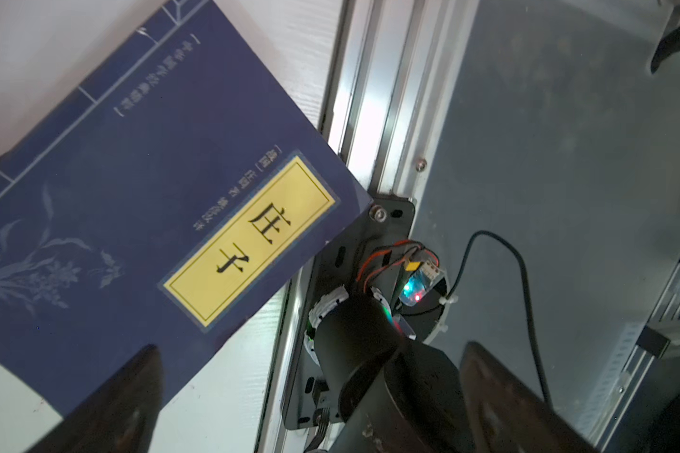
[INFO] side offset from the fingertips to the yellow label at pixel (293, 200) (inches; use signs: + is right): -0.5
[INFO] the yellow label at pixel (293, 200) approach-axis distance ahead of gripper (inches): 3.5
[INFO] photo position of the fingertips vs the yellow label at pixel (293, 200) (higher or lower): lower
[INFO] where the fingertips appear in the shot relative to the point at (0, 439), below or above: above
